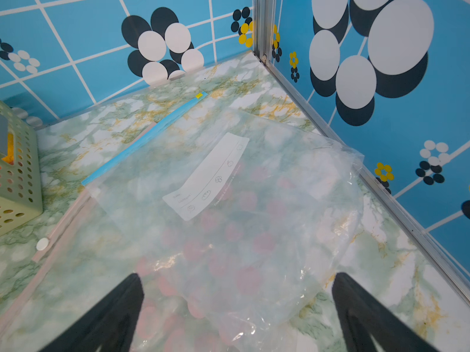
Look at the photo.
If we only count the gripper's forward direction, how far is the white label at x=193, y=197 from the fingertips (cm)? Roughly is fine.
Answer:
About 19 centimeters.
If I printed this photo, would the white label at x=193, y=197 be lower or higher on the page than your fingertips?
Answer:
In the photo, the white label at x=193, y=197 appears higher than the fingertips.
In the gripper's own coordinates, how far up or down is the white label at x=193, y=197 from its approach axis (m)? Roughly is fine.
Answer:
The up/down move of the end effector in its own frame that lines it up with the white label at x=193, y=197 is 0.08 meters down.
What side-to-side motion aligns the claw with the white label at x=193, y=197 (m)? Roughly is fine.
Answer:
0.06 meters left, more or less.
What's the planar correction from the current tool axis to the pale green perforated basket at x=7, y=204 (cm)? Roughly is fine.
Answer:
To line the gripper up with the pale green perforated basket at x=7, y=204 in its own frame, it should move 30 centimeters left and 7 centimeters down.
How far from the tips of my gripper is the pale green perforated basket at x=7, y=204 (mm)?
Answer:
Around 344 millimeters to the pale green perforated basket at x=7, y=204.
